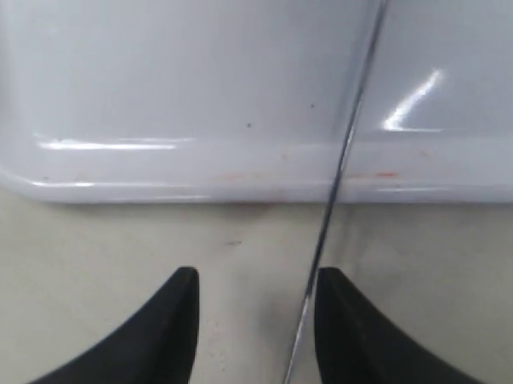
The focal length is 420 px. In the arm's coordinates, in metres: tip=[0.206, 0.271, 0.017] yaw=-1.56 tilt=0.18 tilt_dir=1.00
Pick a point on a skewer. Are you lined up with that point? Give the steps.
Skewer: pixel (329, 204)
Spot straight below the gripper: (269, 259)
Error right in the picture ≈ 0.019 m
Error up in the picture ≈ 0.022 m
Picture right, in the arm's axes = (cos(yaw), sin(yaw)) = (cos(-1.56), sin(-1.56)) = (0.011, -1.000)
Picture up, in the arm's axes = (-sin(yaw), cos(yaw)) = (1.000, 0.011)
Move = error right × picture right + error up × picture up = 0.019 × (0.011, -1.000) + 0.022 × (1.000, 0.011) = (0.022, -0.019) m
Goal = tip + move = (0.206, 0.271) + (0.022, -0.019) = (0.228, 0.252) m
Distance to move = √(0.022² + (-0.019)²) = 0.029 m
Lined up (within 0.02 m)? 0.029 ≥ 0.02, so no
